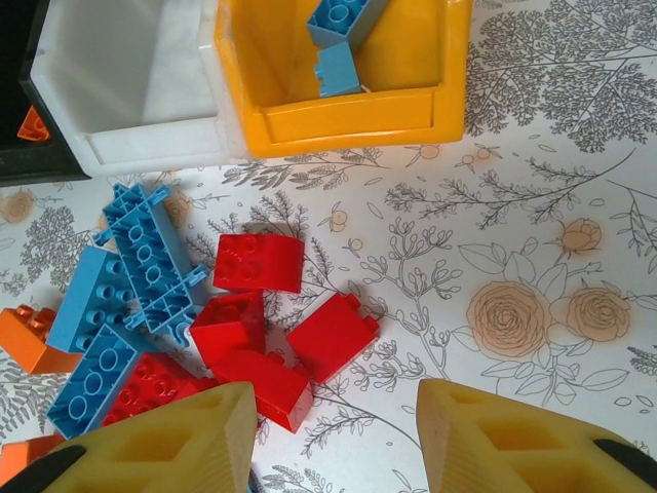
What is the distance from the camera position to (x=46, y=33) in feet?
0.781

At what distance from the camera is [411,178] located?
237 millimetres

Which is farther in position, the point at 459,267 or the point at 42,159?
the point at 42,159

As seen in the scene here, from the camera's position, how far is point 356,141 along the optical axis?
22.0cm

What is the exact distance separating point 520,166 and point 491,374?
0.113 m

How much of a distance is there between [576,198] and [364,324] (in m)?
0.129

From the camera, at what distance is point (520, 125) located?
0.227 meters

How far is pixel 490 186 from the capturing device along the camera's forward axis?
0.732 feet

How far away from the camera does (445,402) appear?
0.077m

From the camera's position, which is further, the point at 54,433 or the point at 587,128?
the point at 54,433

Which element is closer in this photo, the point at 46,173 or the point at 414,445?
the point at 414,445

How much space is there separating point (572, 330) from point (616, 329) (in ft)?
0.063

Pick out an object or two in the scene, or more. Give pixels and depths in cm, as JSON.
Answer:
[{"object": "long light blue brick", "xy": [154, 263], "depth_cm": 24.8}]

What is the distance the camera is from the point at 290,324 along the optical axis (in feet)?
0.766

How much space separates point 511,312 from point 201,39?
21.2cm

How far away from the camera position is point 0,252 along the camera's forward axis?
31.1 cm

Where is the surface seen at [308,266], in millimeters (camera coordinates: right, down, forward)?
(-14, 12, 240)

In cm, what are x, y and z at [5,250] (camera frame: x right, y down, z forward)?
(-25.6, 0.3, 31.1)
